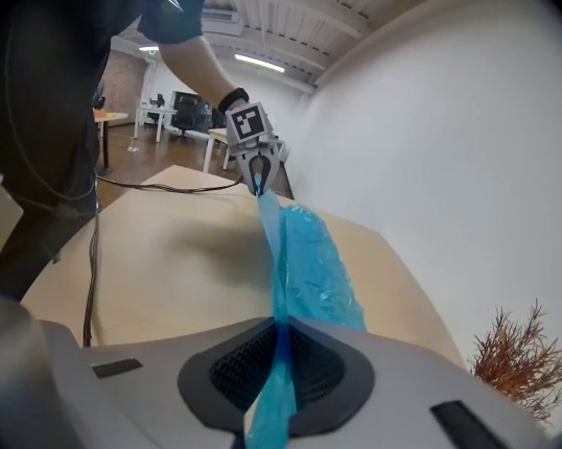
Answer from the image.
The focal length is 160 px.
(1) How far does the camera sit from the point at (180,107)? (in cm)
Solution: 329.9
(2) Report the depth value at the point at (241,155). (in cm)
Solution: 32.8
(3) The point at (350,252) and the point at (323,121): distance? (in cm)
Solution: 248.9
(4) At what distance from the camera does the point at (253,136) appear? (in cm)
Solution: 29.1
